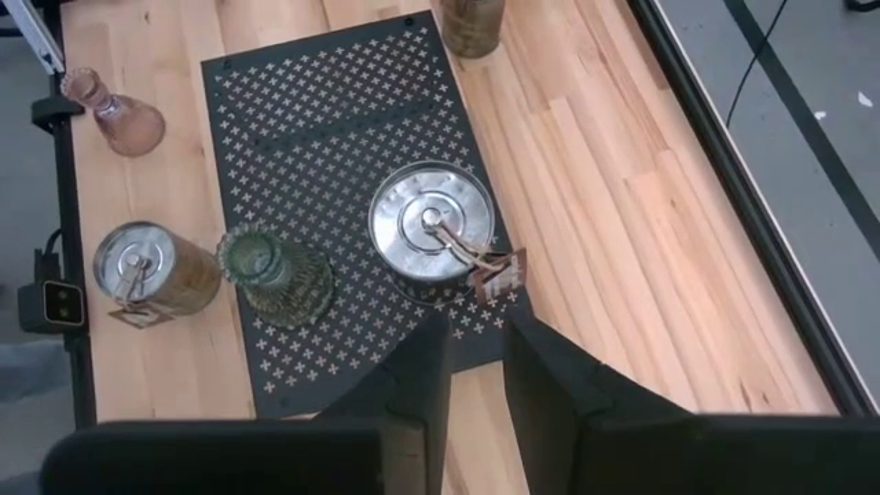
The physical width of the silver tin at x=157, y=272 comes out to 69 millimetres.
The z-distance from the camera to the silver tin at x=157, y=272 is 399 millimetres.
